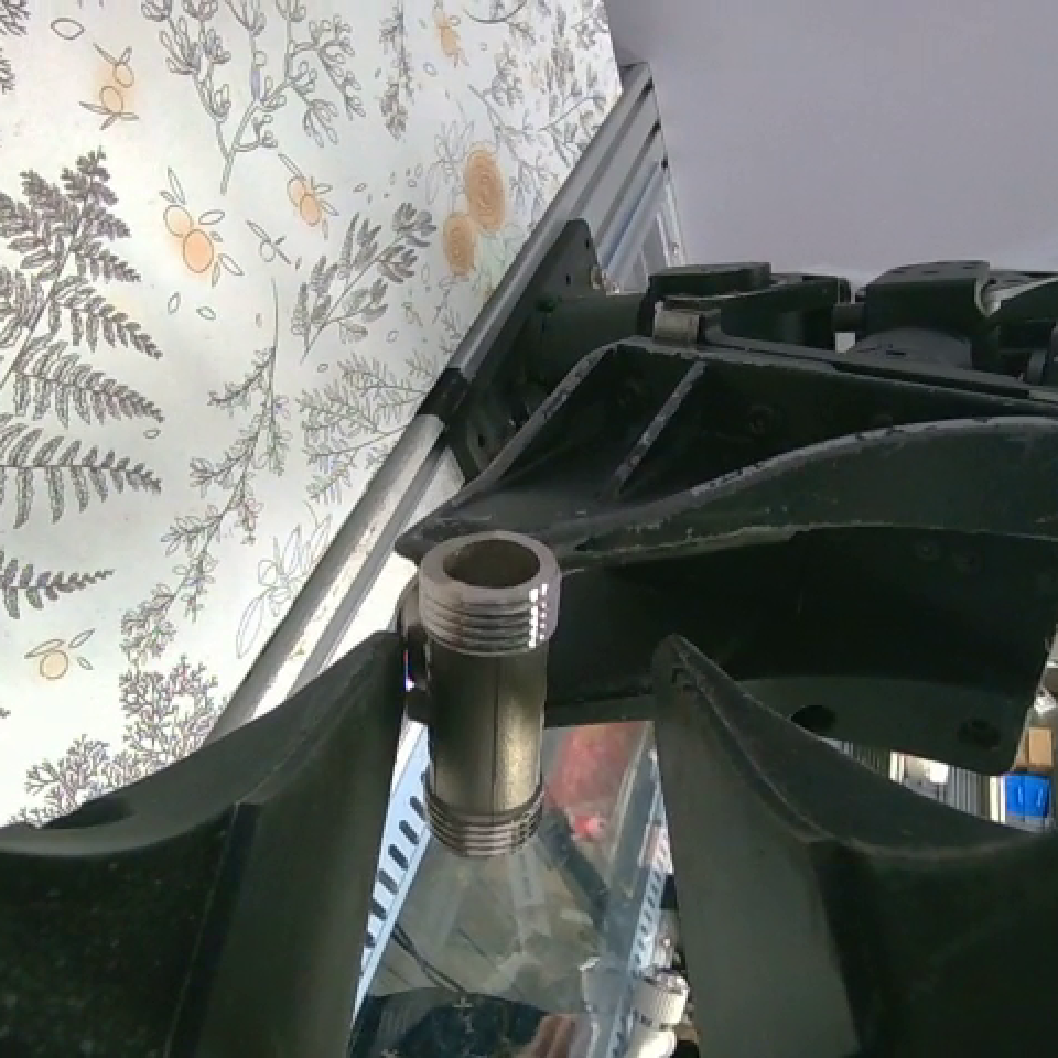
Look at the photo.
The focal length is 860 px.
length the grey threaded pipe near x=488, y=585 please
I need it in inches.
My estimate is 2 in.
